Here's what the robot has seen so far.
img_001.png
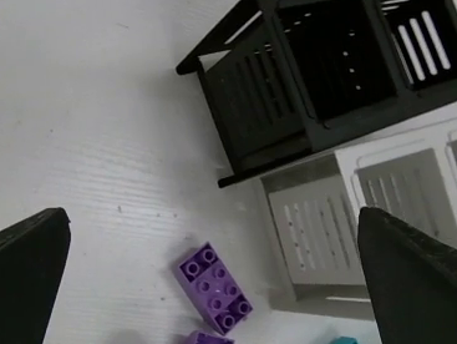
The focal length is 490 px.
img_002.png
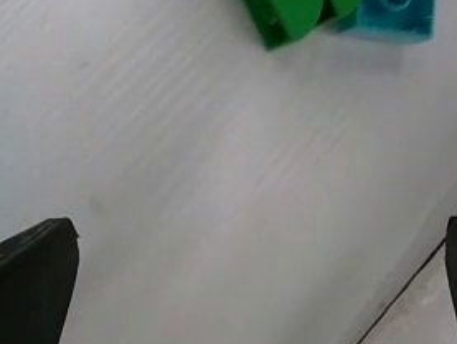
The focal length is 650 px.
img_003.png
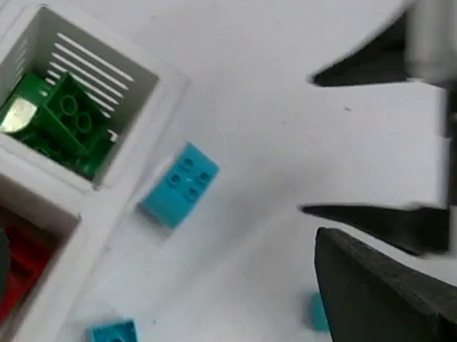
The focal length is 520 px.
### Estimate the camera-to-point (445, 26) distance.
18.9cm

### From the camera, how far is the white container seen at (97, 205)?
25.7cm

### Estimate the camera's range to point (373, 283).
10.8cm

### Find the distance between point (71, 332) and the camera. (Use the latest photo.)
35.6cm

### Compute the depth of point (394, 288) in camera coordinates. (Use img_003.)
9.9cm

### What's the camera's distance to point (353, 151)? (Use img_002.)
25.5cm

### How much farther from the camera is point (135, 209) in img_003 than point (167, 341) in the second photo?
15.4cm

